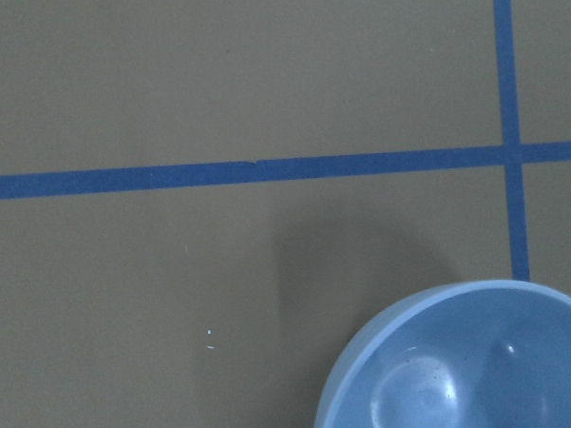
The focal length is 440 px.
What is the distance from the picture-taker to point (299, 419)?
20.6 centimetres

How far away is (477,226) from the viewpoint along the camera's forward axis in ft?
0.724

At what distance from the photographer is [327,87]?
0.679ft

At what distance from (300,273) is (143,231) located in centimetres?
7.3

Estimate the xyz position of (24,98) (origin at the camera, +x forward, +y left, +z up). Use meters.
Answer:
(0.185, 0.109, 0.048)

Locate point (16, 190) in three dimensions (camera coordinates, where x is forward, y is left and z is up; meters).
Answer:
(0.185, 0.113, 0.010)

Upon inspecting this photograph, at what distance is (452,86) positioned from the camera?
0.715 feet

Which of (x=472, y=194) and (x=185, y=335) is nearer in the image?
(x=185, y=335)

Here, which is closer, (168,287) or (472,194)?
(168,287)

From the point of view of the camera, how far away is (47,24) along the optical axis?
186mm

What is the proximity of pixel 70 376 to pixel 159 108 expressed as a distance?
12.1 cm

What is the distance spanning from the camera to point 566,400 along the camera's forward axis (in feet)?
0.601

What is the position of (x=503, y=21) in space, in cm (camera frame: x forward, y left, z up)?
(22.2, -11.0, 9.8)

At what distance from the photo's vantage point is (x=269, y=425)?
20.4 cm

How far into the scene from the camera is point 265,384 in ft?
0.667

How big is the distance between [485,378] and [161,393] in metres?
0.147

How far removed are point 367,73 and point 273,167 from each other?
0.211 ft

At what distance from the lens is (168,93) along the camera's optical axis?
0.639ft

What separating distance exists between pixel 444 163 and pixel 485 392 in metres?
0.109

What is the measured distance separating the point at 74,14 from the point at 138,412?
0.174 m
